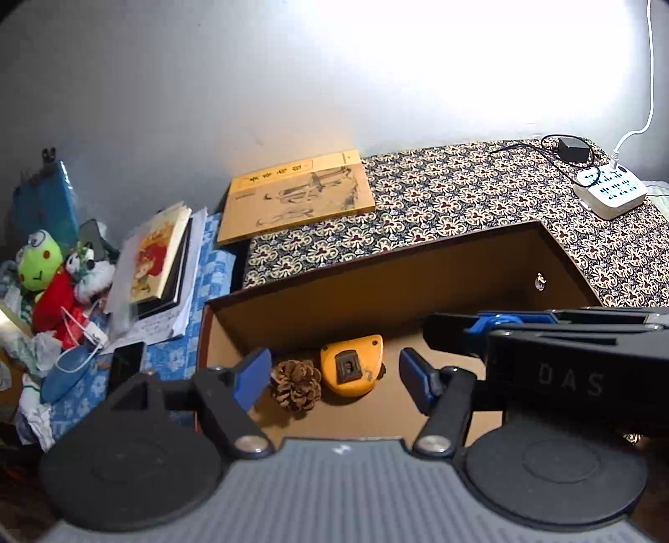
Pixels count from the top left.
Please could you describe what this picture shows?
A robotic gripper reaches over an open box with a couple of small items inside, set among cloth-covered surfaces with toys, papers and a power strip against a plain wall.
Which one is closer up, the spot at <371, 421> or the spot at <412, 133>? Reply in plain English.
The spot at <371, 421>, it seems.
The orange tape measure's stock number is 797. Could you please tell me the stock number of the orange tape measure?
It is 797.
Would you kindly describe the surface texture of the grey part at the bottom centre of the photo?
It has a ribbed surface with fine parallel ridges.
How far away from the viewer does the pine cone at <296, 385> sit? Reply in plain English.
Looks like 10.4 inches.
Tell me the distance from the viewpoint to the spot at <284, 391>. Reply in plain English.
I'd say 10.3 inches.
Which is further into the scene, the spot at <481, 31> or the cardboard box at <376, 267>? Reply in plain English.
The spot at <481, 31> is further.
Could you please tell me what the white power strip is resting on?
The white power strip is resting on the patterned cloth.
